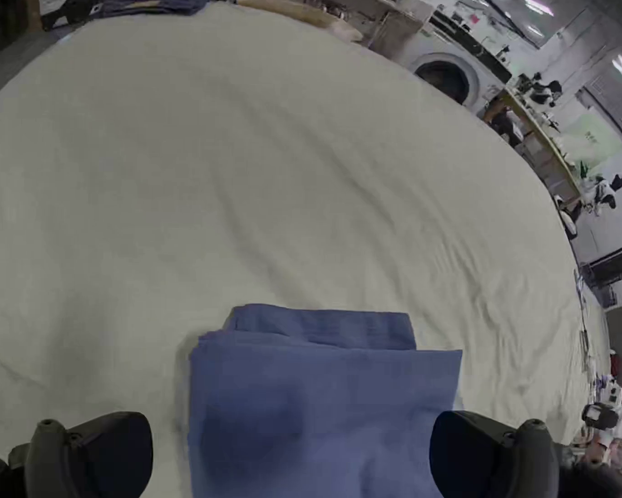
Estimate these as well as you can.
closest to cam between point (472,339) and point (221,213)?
Point (221,213)
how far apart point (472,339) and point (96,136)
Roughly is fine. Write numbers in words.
Forty-eight centimetres
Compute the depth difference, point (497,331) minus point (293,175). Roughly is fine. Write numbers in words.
Four centimetres
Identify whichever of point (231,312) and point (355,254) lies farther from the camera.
Point (355,254)
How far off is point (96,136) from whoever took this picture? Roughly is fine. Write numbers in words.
Nineteen centimetres
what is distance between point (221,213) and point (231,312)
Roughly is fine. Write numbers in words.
Eight centimetres
